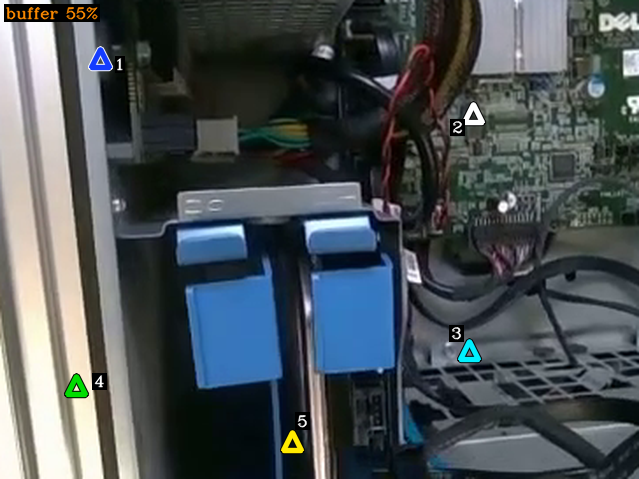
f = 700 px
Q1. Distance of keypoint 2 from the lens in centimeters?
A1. 30.9

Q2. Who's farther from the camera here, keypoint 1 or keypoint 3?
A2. keypoint 3

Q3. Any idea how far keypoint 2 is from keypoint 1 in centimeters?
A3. 19.5

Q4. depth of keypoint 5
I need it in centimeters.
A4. 20.3

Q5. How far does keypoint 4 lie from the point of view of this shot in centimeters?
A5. 32.2

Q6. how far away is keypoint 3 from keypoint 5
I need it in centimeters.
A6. 15.2

